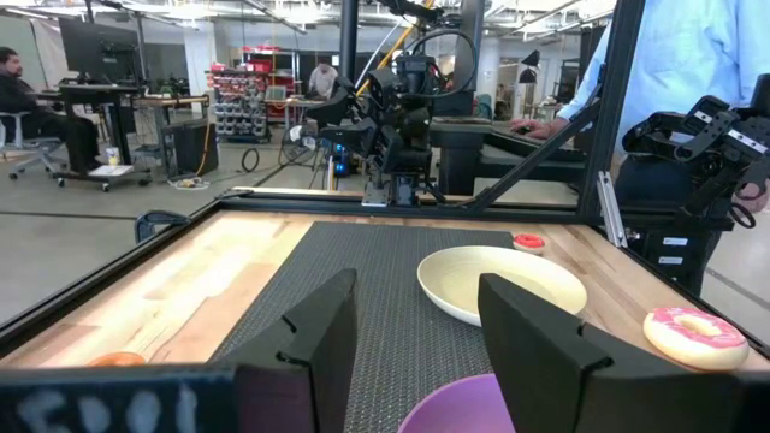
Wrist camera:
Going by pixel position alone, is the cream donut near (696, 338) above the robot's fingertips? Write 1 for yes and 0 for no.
0.
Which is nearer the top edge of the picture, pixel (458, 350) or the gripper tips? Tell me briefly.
The gripper tips are nearer the top of the picture than pixel (458, 350).
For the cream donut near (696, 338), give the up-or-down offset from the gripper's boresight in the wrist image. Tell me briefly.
Just 16.8 cm down.
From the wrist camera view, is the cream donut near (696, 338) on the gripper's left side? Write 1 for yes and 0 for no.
0
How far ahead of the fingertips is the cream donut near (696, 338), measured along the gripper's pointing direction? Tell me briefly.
About 20.1 cm.
